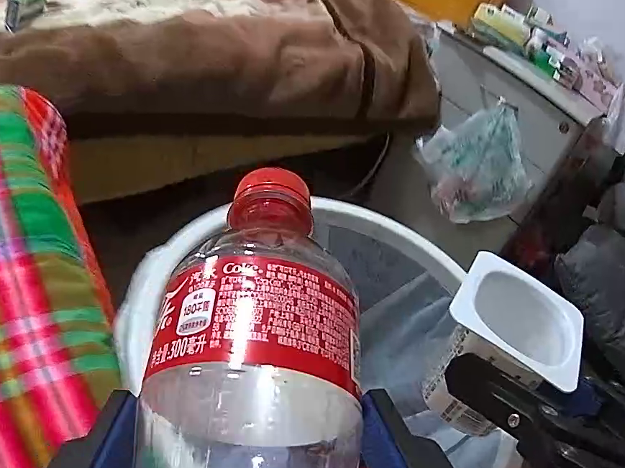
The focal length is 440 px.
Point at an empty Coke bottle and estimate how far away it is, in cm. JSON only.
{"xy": [249, 425], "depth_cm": 9.3}
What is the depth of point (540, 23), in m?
0.867
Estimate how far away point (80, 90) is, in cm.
52.0
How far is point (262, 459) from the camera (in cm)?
9.0
